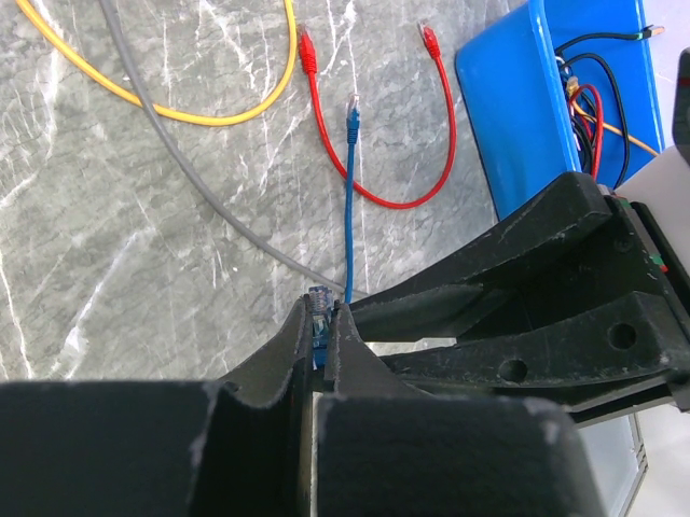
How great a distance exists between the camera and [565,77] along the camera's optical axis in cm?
57.2

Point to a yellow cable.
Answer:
(195,117)

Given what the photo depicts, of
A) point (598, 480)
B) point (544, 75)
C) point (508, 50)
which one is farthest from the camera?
point (598, 480)

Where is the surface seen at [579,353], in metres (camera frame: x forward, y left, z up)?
(0.123, -0.069, -0.027)

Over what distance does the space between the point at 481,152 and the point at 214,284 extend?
15.18 inches

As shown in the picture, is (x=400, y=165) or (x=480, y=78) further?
(x=480, y=78)

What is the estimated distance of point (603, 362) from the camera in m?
0.118

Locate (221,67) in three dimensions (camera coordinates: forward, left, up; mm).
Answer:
(337, 98, 156)

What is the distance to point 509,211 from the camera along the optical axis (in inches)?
21.69

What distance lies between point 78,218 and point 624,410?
31.2 cm

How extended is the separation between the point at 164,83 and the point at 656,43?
0.665 meters

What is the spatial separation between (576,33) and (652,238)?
610 mm

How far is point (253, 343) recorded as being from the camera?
0.352m

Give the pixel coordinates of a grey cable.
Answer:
(205, 194)

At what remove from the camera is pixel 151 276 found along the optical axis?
0.996 feet

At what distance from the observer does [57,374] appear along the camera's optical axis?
10.56 inches

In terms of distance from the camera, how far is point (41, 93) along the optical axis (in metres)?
0.264

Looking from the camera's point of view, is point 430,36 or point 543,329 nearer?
point 543,329

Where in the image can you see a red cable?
(451, 140)

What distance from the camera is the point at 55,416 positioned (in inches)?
1.28
